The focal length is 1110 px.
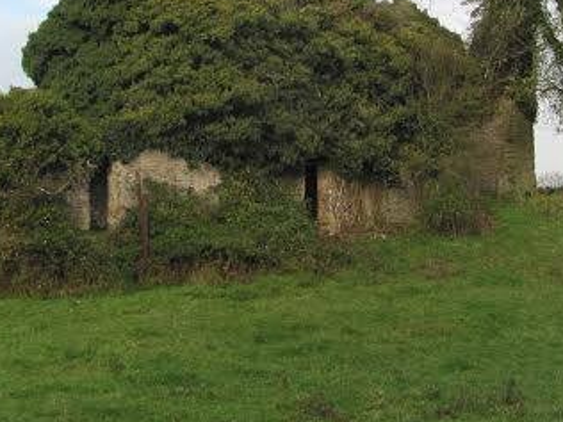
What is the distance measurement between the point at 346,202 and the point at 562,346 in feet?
37.0

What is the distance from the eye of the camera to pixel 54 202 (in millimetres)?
24451

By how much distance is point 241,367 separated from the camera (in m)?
18.1

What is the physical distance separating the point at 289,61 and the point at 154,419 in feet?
53.4

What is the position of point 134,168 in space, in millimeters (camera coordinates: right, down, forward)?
(-3678, -1075, 27758)

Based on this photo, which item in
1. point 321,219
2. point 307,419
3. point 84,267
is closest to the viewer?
point 307,419

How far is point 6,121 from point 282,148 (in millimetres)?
7703

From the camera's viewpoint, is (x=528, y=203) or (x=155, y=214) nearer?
(x=155, y=214)

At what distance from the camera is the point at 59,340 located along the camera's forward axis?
19.4m

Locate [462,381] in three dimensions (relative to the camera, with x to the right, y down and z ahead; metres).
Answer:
(2.88, 2.72, 17.87)

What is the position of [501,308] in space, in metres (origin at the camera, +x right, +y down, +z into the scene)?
(4.64, 2.06, 23.56)

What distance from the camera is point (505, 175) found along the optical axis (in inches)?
1413

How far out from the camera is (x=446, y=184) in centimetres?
3157

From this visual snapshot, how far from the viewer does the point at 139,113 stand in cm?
2730

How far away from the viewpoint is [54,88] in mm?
29312

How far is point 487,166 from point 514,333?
1302cm

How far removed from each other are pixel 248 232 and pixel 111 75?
19.0 ft

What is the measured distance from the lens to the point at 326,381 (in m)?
17.4

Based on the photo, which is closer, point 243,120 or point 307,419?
point 307,419

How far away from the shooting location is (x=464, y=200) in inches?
1229

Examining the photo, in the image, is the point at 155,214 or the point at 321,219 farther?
the point at 321,219

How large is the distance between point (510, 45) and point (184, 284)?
16.5m

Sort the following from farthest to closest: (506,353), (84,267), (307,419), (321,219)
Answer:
(321,219)
(84,267)
(506,353)
(307,419)
